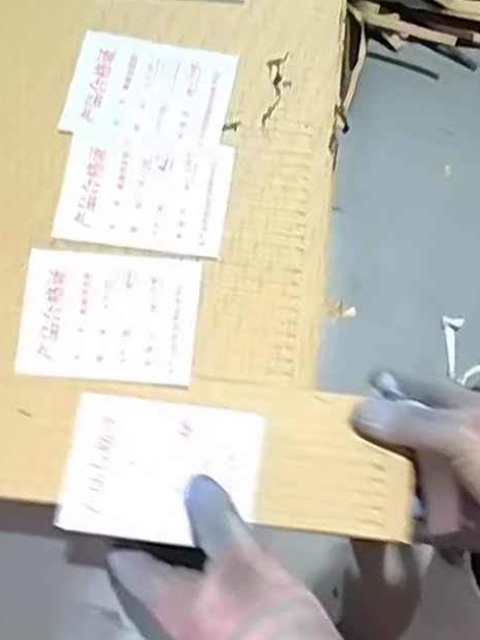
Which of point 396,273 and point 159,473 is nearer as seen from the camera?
point 159,473

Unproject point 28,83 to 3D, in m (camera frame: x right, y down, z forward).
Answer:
(-0.140, -0.157, 0.465)

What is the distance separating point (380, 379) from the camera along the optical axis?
0.488m

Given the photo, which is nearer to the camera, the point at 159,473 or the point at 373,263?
the point at 159,473

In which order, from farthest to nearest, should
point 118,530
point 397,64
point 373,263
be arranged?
point 373,263 > point 397,64 > point 118,530

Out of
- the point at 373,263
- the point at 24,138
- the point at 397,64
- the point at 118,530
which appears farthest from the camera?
the point at 373,263

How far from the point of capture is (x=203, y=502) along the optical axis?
1.251 ft

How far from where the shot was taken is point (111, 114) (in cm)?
45.4

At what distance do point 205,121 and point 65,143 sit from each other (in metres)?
0.090

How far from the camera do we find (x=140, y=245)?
1.429 ft

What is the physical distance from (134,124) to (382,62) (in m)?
1.020

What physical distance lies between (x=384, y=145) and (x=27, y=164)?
110.2cm

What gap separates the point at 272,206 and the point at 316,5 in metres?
0.152

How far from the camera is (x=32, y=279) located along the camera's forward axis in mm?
431

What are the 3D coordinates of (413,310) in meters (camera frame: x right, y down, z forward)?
(0.400, -0.021, 1.624)

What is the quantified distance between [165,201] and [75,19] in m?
0.145

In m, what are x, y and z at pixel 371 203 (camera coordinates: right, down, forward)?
(0.281, -0.250, 1.502)

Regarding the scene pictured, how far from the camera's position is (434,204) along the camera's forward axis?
4.874 feet

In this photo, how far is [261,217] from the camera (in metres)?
0.443

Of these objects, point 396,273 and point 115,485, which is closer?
point 115,485

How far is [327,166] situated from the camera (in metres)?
0.454

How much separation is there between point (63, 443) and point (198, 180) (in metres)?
0.180

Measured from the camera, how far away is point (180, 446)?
1.361 ft
